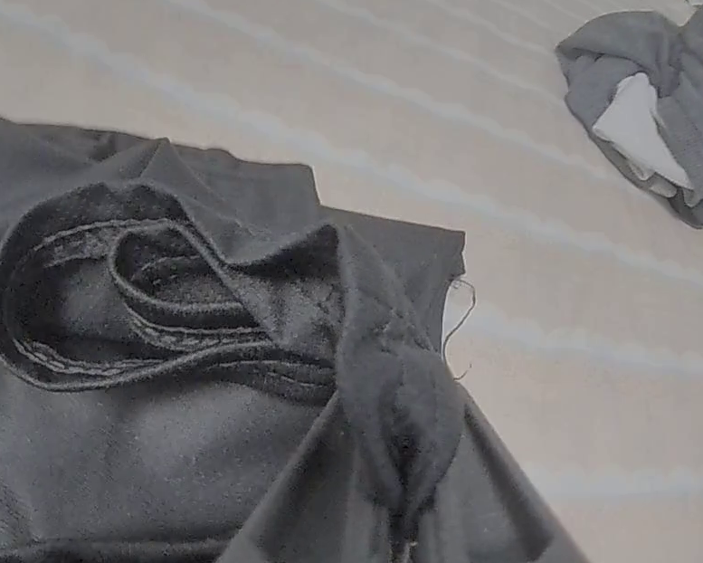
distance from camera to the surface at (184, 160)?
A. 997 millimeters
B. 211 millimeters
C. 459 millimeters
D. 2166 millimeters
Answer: B
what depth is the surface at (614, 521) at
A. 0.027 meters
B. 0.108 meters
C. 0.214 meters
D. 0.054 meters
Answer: C
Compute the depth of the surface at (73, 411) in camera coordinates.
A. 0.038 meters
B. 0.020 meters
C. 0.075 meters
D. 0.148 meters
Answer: D
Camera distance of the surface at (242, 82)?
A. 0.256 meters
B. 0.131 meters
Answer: A
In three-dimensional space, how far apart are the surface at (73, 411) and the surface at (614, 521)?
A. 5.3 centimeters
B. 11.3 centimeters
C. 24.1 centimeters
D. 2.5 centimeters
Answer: C
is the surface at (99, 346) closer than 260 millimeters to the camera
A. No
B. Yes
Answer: B
